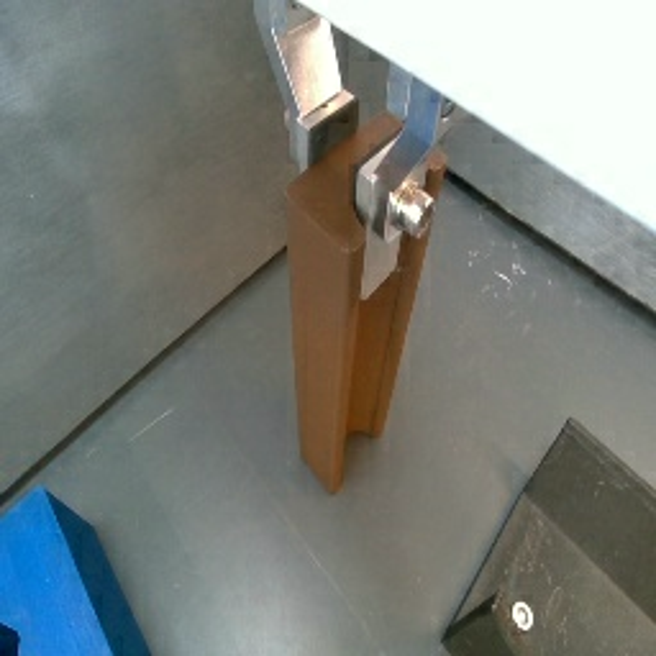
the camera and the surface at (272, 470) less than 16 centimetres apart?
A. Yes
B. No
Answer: B.
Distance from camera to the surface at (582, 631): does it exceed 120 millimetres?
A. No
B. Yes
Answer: B.
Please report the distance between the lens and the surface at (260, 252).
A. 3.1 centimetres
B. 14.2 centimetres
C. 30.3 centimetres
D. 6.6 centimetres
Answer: C.
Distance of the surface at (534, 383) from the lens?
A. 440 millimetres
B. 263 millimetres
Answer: B.
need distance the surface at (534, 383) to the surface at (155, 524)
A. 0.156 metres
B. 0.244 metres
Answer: B.
